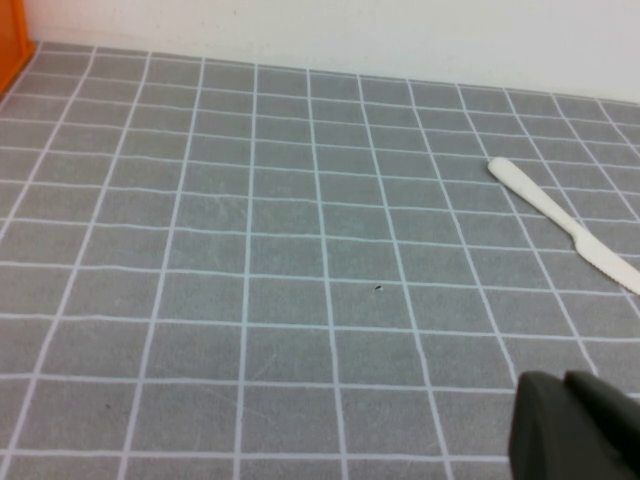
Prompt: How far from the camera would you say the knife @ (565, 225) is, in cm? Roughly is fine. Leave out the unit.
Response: 45

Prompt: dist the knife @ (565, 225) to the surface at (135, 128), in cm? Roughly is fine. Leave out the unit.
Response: 33

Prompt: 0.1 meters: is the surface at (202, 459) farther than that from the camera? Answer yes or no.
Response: yes

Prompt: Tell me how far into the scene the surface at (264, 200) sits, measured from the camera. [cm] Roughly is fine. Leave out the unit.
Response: 43

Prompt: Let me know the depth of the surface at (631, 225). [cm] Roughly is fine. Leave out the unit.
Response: 47

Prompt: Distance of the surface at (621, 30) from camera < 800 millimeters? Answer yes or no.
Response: yes

